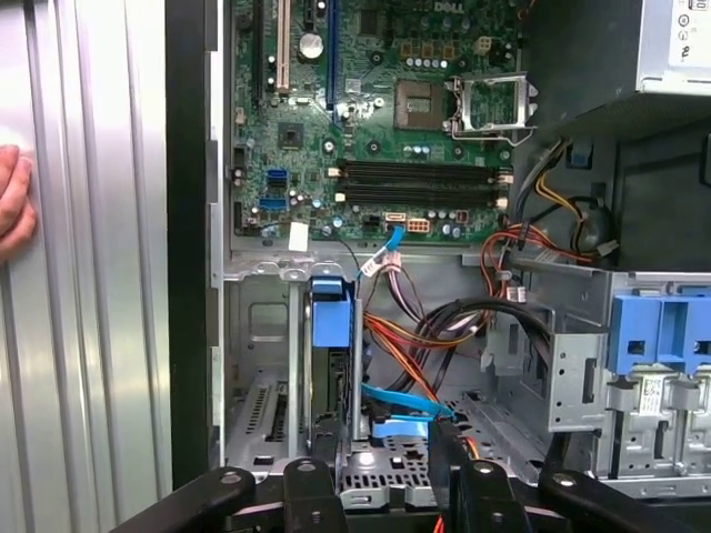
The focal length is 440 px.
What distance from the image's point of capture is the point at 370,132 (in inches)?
15.19

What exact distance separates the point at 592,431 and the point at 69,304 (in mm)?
430

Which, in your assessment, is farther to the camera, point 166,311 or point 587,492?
point 166,311

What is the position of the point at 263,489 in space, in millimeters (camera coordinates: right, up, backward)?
(-21, -51, -102)

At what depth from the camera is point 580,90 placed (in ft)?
1.015

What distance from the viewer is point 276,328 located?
0.408m

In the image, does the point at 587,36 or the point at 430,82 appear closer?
the point at 587,36

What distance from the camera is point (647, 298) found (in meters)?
0.255

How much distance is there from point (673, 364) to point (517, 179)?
0.207 metres

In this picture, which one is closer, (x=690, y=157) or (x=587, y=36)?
(x=587, y=36)

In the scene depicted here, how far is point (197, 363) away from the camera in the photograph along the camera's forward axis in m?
0.230

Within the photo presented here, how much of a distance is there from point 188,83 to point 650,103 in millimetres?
279

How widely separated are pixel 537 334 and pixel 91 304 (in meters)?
0.377

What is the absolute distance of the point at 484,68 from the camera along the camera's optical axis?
0.389 meters

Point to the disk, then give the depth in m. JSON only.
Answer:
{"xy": [331, 333], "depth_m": 0.253}

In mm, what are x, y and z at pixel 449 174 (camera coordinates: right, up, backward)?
(83, 86, -389)

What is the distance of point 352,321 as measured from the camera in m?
0.261

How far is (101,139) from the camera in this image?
0.380 metres
